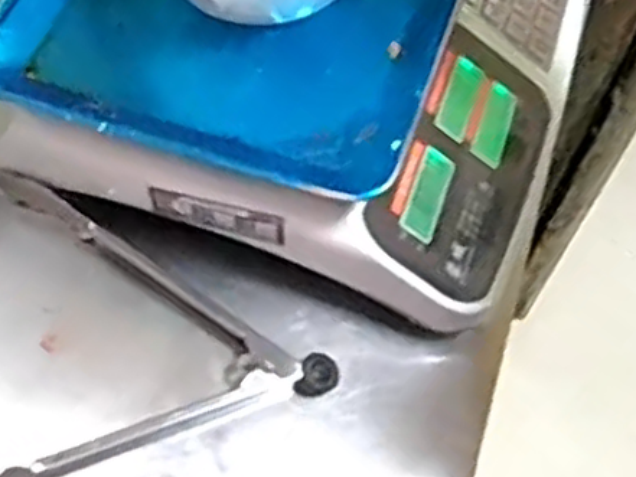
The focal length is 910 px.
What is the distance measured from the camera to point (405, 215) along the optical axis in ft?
1.640

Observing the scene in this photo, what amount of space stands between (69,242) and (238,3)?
184 mm

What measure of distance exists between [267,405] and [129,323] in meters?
0.096

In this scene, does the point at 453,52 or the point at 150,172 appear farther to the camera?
the point at 453,52

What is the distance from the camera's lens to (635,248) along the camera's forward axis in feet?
5.796

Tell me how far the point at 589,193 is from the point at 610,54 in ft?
0.843

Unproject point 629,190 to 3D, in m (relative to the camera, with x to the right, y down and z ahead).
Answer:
(0.594, -0.094, 1.806)

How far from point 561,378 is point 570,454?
132 mm

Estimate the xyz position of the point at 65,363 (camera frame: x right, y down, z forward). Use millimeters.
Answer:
(-147, 73, 524)

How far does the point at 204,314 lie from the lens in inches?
20.58

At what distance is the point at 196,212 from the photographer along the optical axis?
19.84 inches

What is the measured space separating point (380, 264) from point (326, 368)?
0.069 m

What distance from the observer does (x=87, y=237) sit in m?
0.543

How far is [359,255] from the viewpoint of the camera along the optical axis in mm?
490

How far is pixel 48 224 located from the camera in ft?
1.856

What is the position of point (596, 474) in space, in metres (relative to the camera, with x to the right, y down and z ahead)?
(0.448, 0.382, 1.556)

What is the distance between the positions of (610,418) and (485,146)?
1189 mm

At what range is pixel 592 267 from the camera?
1737 millimetres

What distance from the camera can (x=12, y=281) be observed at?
548 mm
